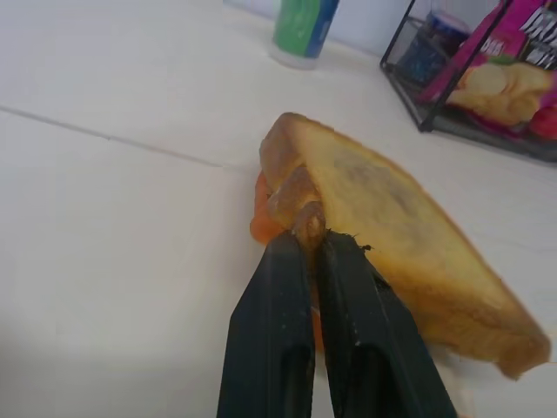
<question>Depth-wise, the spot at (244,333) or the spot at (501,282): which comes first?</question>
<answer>The spot at (244,333)</answer>
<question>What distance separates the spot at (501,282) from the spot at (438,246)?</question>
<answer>Around 31 millimeters</answer>
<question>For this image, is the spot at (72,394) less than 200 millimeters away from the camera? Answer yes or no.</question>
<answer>Yes</answer>
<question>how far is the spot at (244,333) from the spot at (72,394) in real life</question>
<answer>Around 73 millimeters</answer>
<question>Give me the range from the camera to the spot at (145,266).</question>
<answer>Around 138 millimeters</answer>
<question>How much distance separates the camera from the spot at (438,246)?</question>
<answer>Around 148 millimeters</answer>
